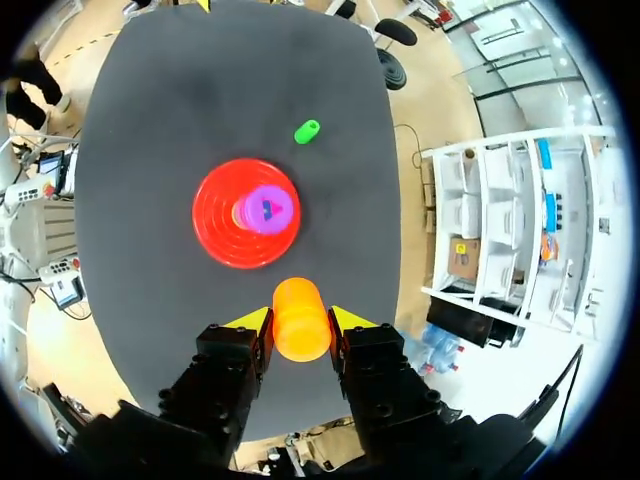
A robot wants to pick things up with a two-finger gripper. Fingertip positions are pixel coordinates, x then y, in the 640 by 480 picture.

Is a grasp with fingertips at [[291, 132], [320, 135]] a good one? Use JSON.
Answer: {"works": true}

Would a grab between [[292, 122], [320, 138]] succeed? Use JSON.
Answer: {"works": true}

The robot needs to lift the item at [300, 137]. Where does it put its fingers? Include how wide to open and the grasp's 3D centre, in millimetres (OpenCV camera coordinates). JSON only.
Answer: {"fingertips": [[295, 124], [315, 142]], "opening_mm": 47, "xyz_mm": [-4, -167, 325]}

